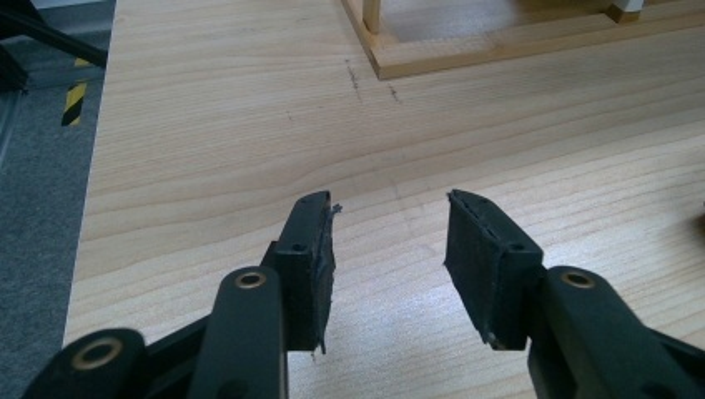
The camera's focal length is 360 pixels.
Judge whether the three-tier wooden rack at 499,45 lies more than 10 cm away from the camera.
Yes.

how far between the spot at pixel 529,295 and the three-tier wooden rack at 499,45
20.1 cm.

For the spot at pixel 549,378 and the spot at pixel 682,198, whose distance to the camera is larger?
The spot at pixel 682,198.

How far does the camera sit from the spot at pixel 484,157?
18.7 cm.

